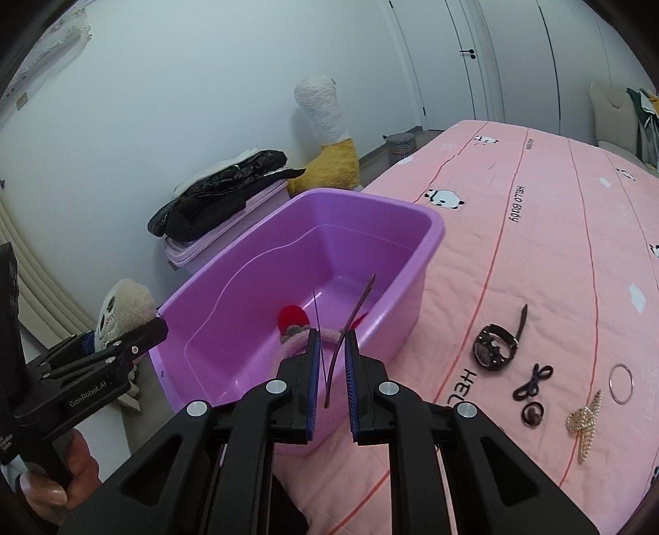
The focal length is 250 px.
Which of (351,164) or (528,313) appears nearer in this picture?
(528,313)

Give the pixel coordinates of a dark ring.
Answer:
[531,414]

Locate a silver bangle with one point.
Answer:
(621, 382)

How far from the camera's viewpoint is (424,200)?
2.042 feet

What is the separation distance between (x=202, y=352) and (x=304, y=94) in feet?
5.189

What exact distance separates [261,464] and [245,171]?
1286 mm

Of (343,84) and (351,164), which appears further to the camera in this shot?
(343,84)

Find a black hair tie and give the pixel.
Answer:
(533,380)

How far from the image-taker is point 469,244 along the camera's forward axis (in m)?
0.474

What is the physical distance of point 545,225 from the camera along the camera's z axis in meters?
0.439

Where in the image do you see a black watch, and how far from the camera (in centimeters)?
(492,348), 28.6 centimeters

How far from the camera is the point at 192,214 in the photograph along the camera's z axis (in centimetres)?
97.7

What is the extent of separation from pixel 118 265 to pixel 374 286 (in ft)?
4.942

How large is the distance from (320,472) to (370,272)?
0.333 metres

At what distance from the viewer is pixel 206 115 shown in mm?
1164

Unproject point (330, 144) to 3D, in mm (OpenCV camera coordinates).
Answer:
(-8, -939, 1567)

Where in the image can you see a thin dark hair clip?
(349, 323)

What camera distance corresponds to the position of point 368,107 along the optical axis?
80.28 inches

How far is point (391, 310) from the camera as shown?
211mm

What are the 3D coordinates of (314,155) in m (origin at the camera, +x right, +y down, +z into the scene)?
(-0.137, -1.000, 1.839)

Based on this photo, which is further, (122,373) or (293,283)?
(293,283)

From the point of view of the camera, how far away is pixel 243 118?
1340mm
